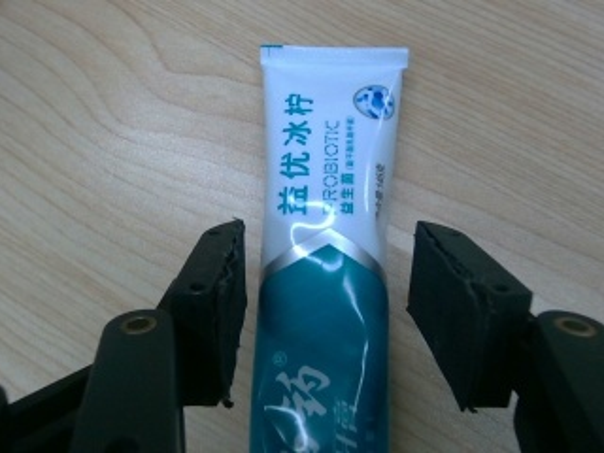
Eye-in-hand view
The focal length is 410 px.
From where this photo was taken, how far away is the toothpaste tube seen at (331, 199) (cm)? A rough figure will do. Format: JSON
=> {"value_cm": 11}
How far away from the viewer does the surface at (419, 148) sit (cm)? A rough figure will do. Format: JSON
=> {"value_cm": 13}
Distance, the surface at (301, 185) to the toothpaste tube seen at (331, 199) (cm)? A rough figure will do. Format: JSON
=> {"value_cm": 1}
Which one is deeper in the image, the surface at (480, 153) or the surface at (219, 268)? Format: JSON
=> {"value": "surface at (480, 153)"}
